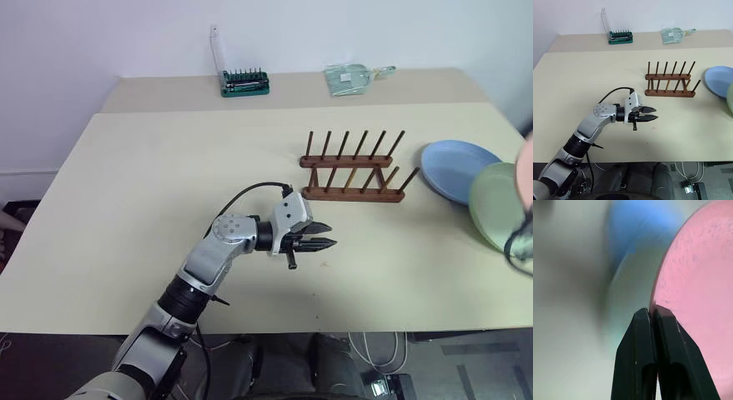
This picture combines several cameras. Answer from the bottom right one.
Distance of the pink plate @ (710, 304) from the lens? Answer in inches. I'd estimate 5.4 in.
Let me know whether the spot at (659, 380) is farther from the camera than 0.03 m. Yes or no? Yes.
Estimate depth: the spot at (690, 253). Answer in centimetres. 12.8 cm.
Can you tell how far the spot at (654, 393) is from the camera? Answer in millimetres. About 63 mm.
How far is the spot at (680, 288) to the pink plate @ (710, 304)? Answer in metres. Somewhere around 0.035 m.
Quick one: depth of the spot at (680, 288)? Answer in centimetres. Approximately 12.4 cm.
